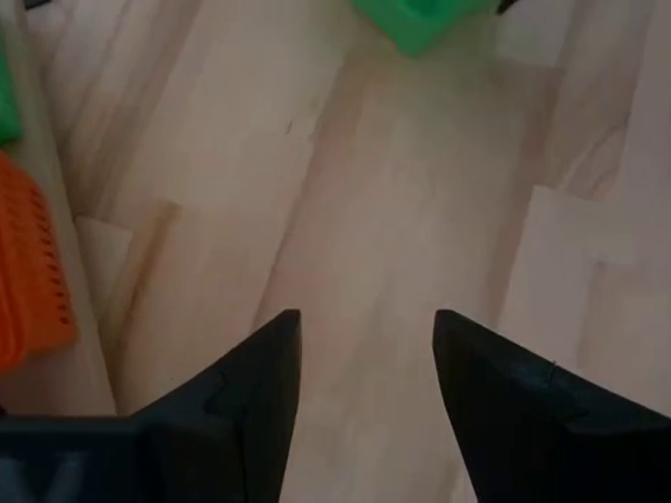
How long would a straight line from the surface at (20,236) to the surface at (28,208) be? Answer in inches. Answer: It's about 1.0 in.
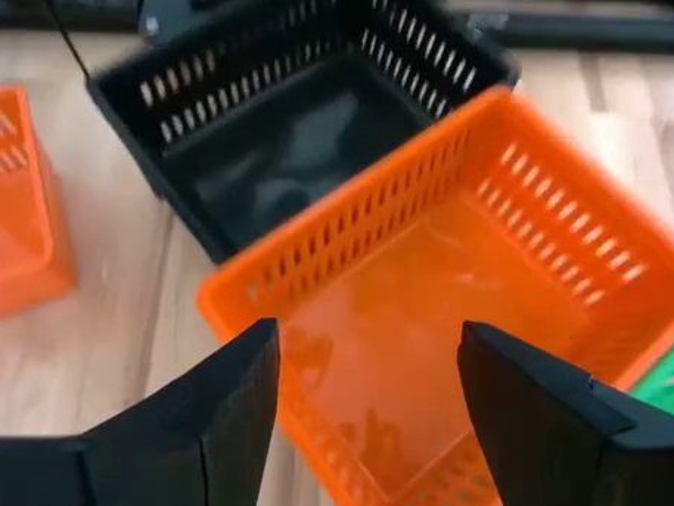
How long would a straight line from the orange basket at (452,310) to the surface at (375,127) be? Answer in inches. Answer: It's about 4.9 in.
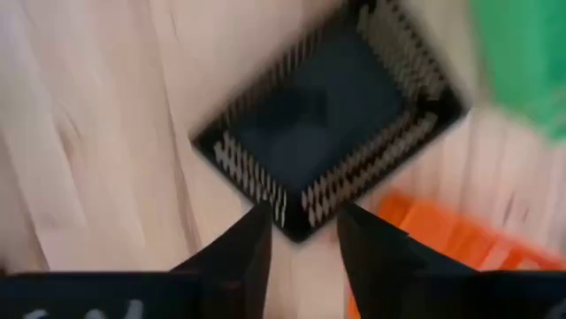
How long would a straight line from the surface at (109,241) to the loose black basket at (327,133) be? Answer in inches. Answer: It's about 8.7 in.
